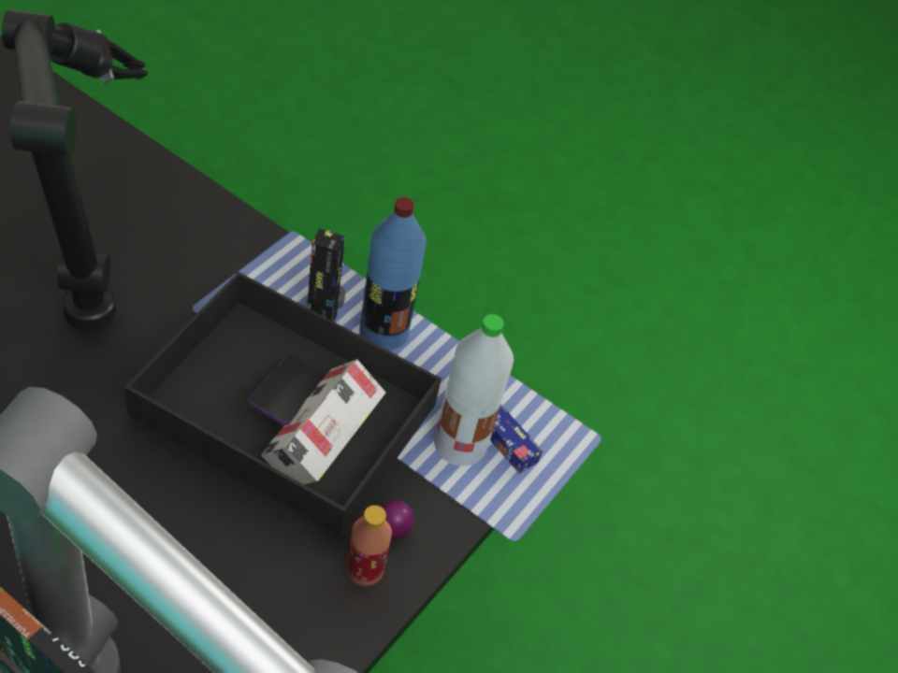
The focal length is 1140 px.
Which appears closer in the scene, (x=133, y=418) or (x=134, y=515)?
(x=134, y=515)

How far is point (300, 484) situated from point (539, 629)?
0.98 metres

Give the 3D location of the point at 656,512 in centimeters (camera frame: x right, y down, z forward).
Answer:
(49.5, 42.1, 271.6)

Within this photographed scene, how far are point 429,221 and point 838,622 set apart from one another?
1.50 meters

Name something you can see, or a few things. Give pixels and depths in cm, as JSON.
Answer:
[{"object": "phone", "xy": [285, 390], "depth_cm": 182.1}]

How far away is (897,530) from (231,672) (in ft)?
6.99

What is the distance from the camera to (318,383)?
1.87 metres

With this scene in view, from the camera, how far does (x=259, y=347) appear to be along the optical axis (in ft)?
6.35

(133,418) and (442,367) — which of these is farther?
(442,367)

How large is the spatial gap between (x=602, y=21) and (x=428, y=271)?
141.2 centimetres

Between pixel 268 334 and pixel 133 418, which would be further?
pixel 268 334

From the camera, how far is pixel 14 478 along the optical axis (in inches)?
41.69

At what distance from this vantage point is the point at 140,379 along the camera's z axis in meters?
1.78

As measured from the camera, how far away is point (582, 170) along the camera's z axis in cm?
347.0

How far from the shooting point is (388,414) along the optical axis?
1885 mm

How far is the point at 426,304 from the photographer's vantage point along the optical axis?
303.2cm

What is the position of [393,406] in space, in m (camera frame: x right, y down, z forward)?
(-0.093, 0.116, 1.897)

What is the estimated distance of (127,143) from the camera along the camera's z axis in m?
2.21
